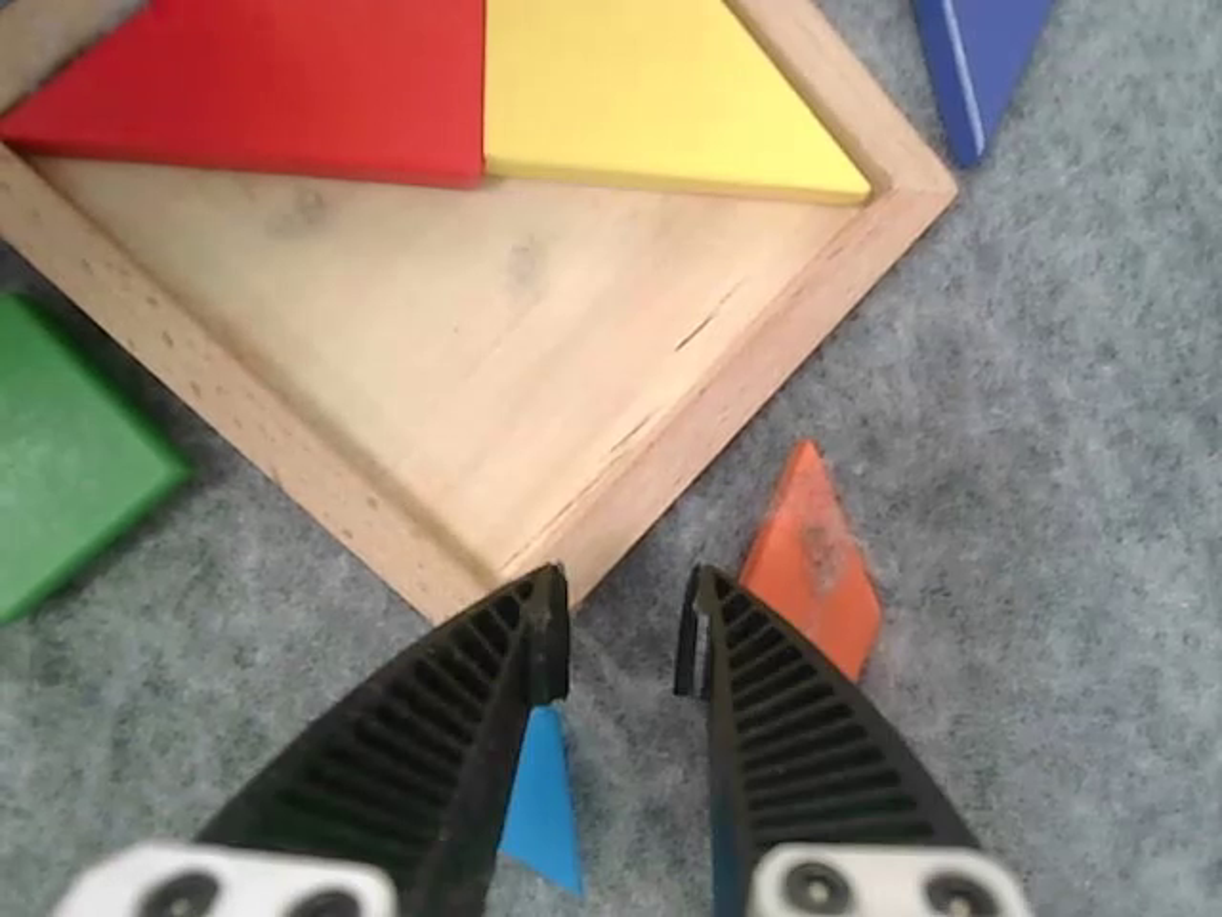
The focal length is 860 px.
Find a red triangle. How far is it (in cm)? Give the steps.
Position in the image: (312, 86)
Edge pixels: (37, 92), (482, 92)
Size in the image = 482 - 37 = 445 px
True size ≈ 6.5 cm
Distance from the camera = focal length * true size / size in the image = 860 * 6.5 / 445 = 12.6 cm
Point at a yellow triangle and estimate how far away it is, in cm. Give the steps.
Position in the image: (638, 94)
Edge pixels: (485, 78), (805, 103)
Size in the image = sqrt((805 - 485)^2 + (103 - 78)^2) = 321 px
True size ≈ 5.6 cm
Distance from the camera = focal length * true size / size in the image = 860 * 5.6 / 321 = 15.0 cm
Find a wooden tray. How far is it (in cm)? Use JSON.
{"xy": [485, 377], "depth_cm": 14.8}
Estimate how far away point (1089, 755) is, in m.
0.18
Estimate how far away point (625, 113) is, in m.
0.14
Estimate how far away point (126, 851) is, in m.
0.14
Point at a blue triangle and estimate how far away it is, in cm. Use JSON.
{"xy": [541, 826], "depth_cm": 14.6}
